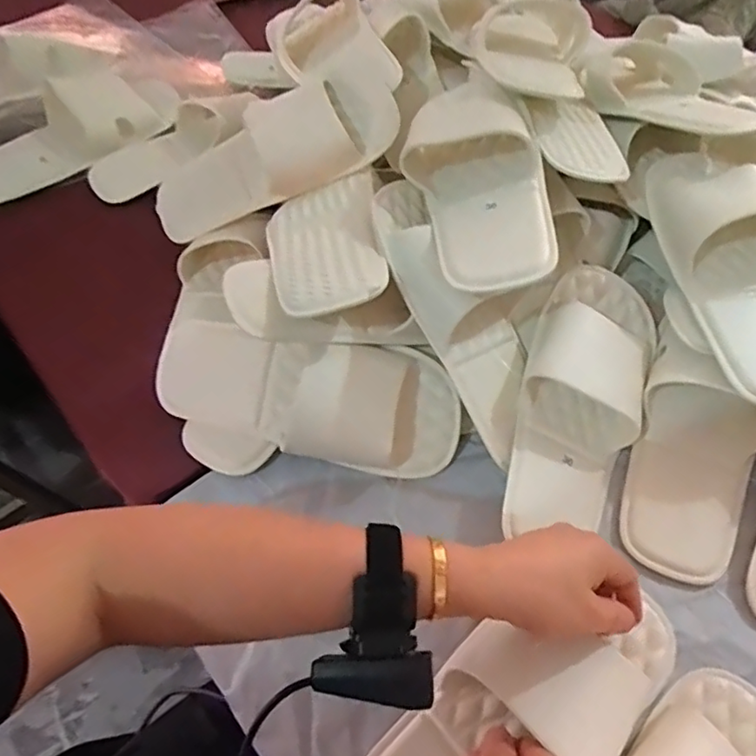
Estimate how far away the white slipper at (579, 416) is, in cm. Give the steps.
Opposite edges: (592, 264), (546, 526)
Physical size across the view ~ 23.0 cm
Size in pixels = sqrt((592 - 546)**2 + (526 - 264)**2) = 266 px
Focal length ~ 590 px
Distance = focal length * physical size / size in pixels = 590 * 23.0 / 266 = 51.0 cm
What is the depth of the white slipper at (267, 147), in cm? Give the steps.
Opposite edges: (156, 201), (396, 101)
Physical size across the view ~ 27.0 cm
Size in pixels = sqrt((396 - 156)**2 + (201 - 101)**2) = 260 px
Distance = focal length * physical size / size in pixels = 590 * 27.0 / 260 = 61.3 cm
